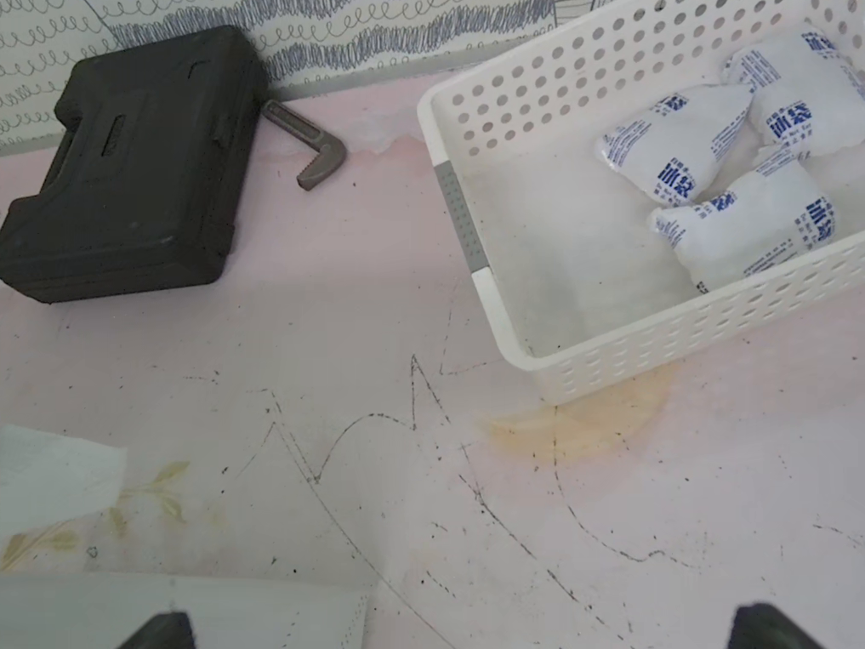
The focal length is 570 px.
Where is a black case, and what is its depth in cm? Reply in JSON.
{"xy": [126, 223], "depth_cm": 43.8}
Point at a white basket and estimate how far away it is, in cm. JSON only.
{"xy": [596, 308], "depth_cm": 37.9}
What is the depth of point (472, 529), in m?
0.339
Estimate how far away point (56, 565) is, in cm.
39.7
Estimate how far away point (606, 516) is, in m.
0.323
